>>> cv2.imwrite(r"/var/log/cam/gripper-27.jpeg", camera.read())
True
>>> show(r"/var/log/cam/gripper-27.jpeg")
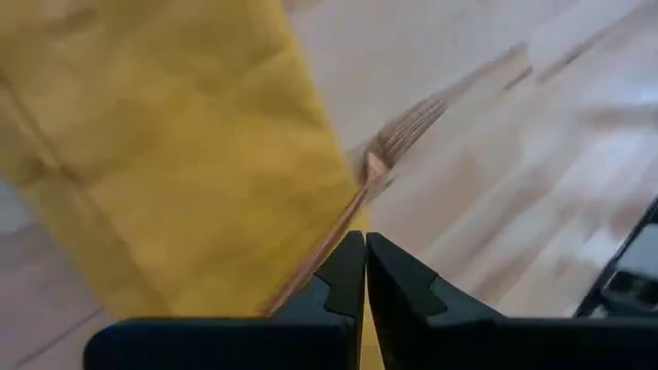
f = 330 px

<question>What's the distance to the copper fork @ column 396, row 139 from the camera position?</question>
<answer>8.1 inches.</answer>
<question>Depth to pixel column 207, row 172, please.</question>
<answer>Looks like 6.0 inches.</answer>
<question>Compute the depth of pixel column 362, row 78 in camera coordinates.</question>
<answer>Maybe 7.5 inches.</answer>
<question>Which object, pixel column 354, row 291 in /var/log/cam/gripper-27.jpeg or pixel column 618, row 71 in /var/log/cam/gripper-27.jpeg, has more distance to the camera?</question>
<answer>pixel column 618, row 71 in /var/log/cam/gripper-27.jpeg</answer>
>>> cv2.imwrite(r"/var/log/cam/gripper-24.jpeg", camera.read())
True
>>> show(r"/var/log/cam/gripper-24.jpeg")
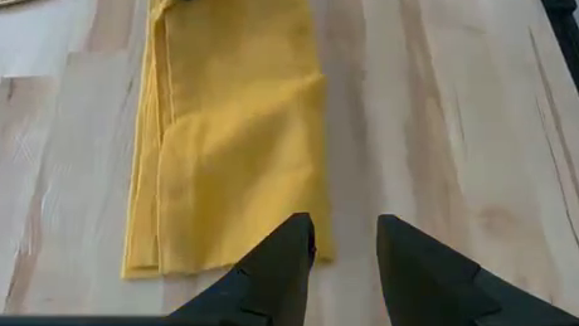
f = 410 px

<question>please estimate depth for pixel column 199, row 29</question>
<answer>I'd estimate 11.5 inches.</answer>
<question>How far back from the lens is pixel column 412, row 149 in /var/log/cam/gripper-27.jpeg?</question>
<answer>It's 8.4 inches away.</answer>
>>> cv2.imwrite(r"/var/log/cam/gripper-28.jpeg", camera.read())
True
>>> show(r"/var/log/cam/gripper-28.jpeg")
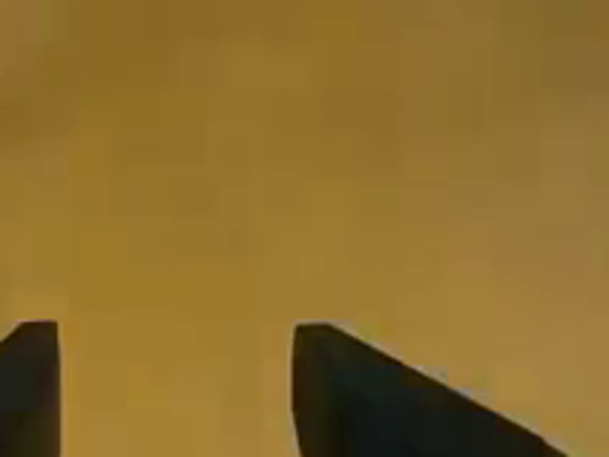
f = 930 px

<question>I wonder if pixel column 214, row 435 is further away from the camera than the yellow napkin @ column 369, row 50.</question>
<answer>yep</answer>
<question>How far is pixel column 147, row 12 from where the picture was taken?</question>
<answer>I'd estimate 5.4 inches.</answer>
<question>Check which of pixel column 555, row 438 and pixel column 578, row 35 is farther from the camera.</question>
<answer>pixel column 555, row 438</answer>
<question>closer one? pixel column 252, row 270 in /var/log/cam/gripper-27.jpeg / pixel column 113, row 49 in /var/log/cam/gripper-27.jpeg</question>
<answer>Pixel column 113, row 49 in /var/log/cam/gripper-27.jpeg is nearer the lens.</answer>
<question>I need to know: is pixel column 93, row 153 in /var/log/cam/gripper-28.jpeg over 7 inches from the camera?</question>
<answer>nope</answer>
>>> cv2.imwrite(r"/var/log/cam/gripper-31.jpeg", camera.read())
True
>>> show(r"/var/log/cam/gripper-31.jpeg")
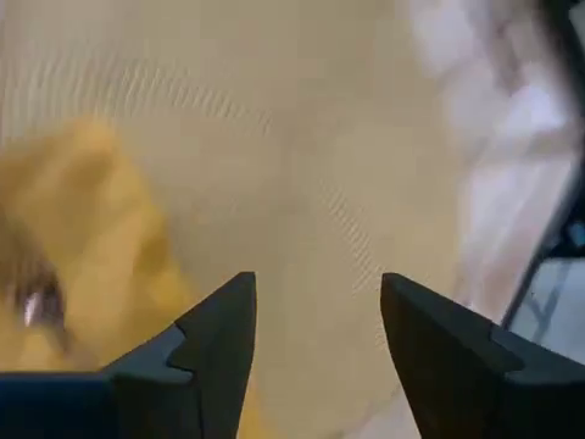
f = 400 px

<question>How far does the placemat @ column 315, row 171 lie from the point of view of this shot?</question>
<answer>Somewhere near 12.1 inches.</answer>
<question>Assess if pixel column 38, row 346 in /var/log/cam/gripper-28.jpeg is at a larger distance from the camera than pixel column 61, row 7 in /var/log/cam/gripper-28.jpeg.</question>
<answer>nope</answer>
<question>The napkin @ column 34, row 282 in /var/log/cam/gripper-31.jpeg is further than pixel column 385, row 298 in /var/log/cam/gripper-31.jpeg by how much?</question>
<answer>Around 3.3 inches deeper.</answer>
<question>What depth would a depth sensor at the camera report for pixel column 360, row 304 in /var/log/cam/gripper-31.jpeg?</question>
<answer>12.5 inches.</answer>
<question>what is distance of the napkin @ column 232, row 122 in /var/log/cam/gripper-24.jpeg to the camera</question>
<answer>Maybe 10.3 inches.</answer>
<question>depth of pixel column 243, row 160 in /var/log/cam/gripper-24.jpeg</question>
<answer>It's roughly 10.1 inches from the lens.</answer>
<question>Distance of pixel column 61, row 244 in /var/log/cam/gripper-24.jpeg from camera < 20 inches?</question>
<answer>yep</answer>
